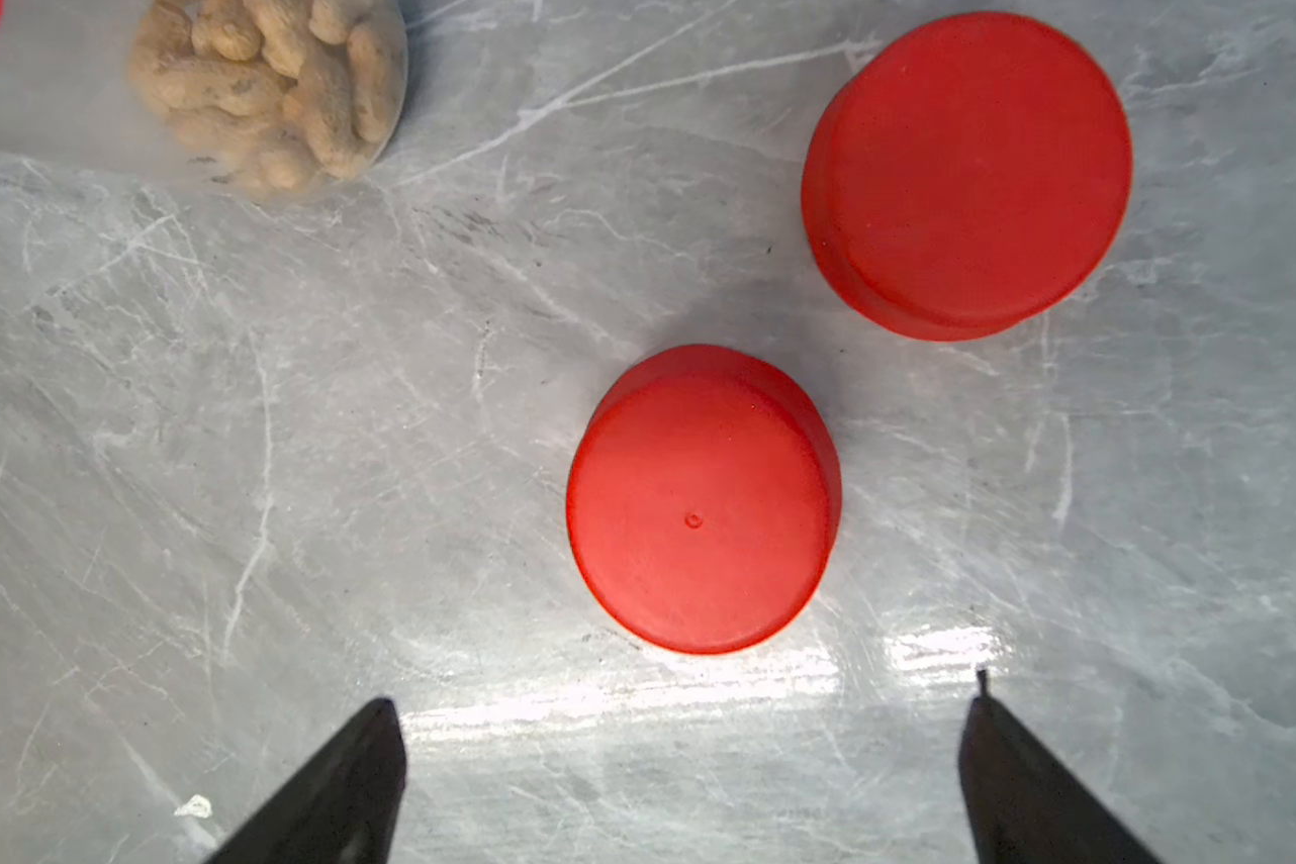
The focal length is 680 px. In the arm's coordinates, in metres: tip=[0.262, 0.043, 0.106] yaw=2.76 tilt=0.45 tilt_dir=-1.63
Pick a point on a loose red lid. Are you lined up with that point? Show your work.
Loose red lid: pixel (705, 500)
Going straight down, the gripper lands at: (728, 563)
Gap right in the image ≈ -0.006 m
Gap up in the image ≈ 0.014 m
Image right, in the arm's axes = (cos(yaw), sin(yaw)) = (cos(2.76), sin(2.76)) = (-0.928, 0.372)
Image up, in the arm's axes = (-sin(yaw), cos(yaw)) = (-0.372, -0.928)
Move = gap right × image right + gap up × image up = -0.006 × (-0.928, 0.372) + 0.014 × (-0.372, -0.928) = (0.000, -0.015) m
Goal = tip + move = (0.262, 0.043) + (0.000, -0.015) = (0.262, 0.028) m
Length of the move = √(0.000² + (-0.015)²) = 0.015 m
Lined up (within 0.02 m)? 0.015 < 0.02, so yes
